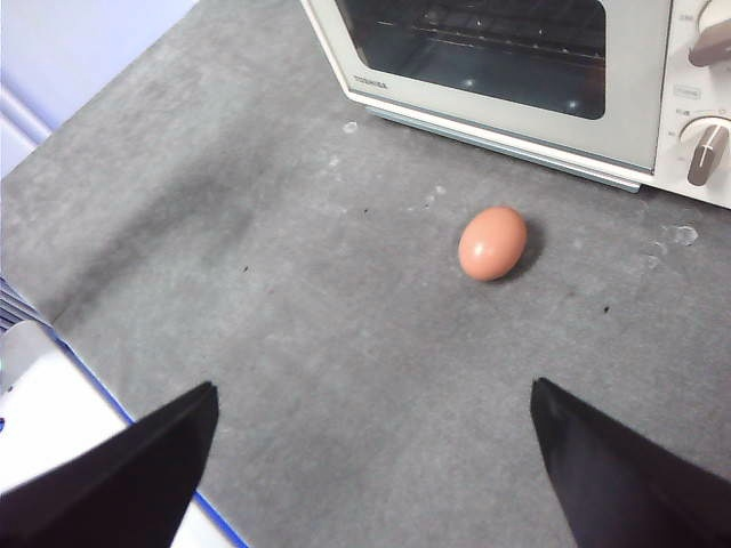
the egg physical width (millimetres) = 56
